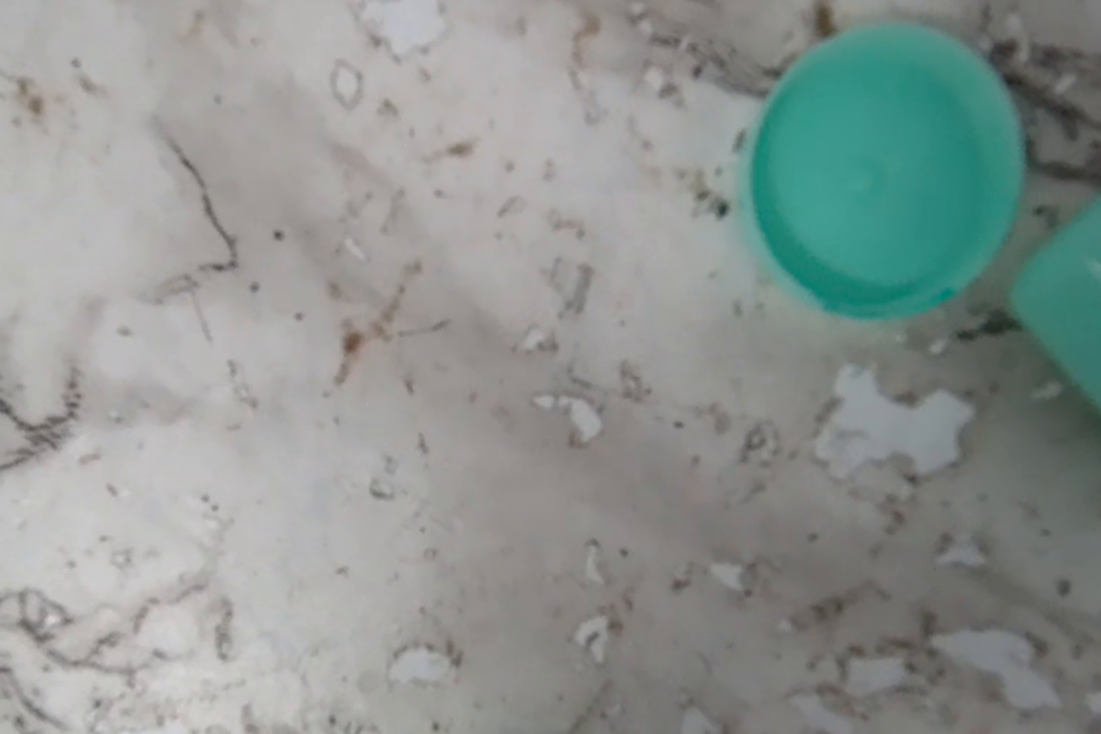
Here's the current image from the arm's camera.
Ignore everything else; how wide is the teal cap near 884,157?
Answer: 2.7 centimeters
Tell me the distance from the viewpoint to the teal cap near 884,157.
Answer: 9.9 centimeters
